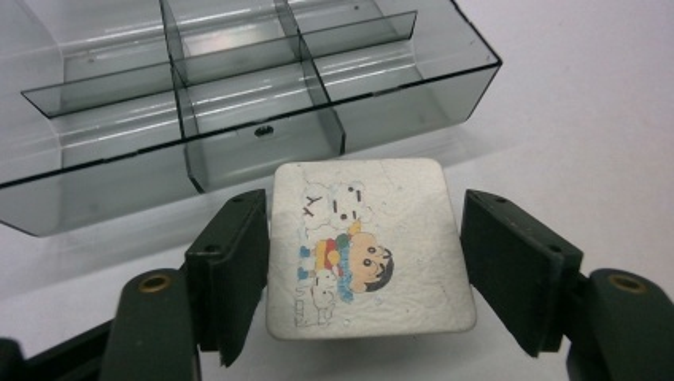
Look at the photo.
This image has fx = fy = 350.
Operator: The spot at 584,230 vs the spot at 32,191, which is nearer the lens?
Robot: spot at 32,191
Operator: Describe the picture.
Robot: A white rounded square with a cartoon print sits between two black gripper fingers, in front of a clear divided tray on a white surface.
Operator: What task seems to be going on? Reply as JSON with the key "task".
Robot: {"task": "handling a white square with a cartoon print near a clear divided tray"}
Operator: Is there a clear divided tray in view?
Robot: Yes, a clear tray with dividers is in view.
